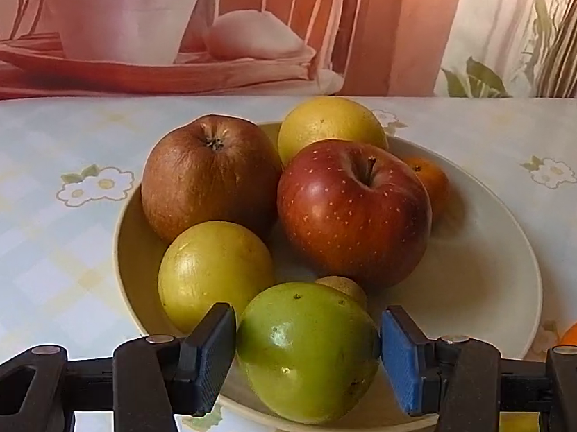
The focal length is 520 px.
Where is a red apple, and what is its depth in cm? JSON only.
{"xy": [351, 207], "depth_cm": 19.9}
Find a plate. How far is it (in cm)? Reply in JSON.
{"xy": [475, 282], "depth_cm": 24.1}
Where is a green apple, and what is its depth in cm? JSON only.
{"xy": [309, 348], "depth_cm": 13.9}
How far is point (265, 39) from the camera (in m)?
0.463
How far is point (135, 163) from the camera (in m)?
0.299
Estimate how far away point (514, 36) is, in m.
0.522
